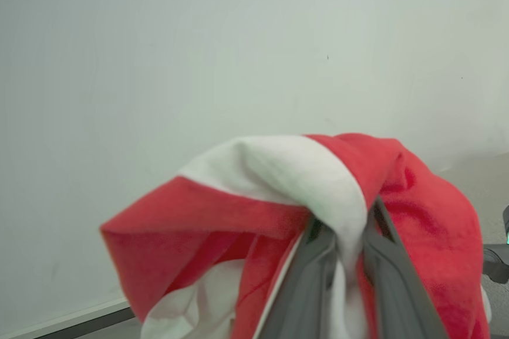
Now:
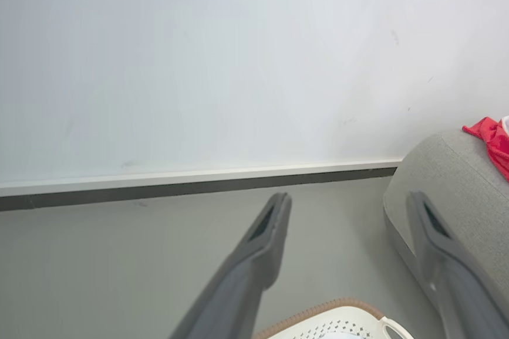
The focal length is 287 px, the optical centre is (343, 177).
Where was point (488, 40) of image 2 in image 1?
[411, 105]
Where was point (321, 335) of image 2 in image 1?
out of view
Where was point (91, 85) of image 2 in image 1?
[71, 232]
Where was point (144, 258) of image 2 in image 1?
out of view
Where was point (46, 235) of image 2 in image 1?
out of view
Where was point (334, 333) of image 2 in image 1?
out of view
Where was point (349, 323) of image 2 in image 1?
out of view
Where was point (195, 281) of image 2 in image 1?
out of view
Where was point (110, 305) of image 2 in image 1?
out of view
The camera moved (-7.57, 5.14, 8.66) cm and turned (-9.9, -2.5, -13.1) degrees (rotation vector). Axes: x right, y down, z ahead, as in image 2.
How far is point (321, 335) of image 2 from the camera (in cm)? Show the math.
In image 1: out of view, so can't triangulate
Depth: about 46.0 cm
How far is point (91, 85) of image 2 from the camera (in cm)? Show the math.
In image 1: (71, 232)
Lens distortion: too large to triangulate
Depth: about 47.0 cm
